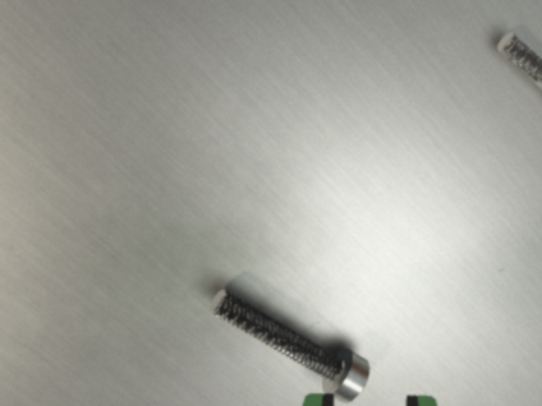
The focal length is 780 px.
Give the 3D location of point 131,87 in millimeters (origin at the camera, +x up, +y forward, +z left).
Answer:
(24, 162, 28)

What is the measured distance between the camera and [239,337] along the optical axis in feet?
0.591

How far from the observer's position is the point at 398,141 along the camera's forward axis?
0.174m

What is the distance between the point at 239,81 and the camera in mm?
165

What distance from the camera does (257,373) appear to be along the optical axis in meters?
0.183

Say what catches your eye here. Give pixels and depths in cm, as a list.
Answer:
- bolt (335, 368): 17.7 cm

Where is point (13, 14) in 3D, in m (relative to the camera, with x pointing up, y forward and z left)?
(0.036, 0.155, 0.049)

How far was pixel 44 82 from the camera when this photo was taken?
0.521 ft

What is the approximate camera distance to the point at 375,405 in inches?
7.51

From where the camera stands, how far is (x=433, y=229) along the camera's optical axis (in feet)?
0.595

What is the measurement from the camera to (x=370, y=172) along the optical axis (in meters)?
0.175
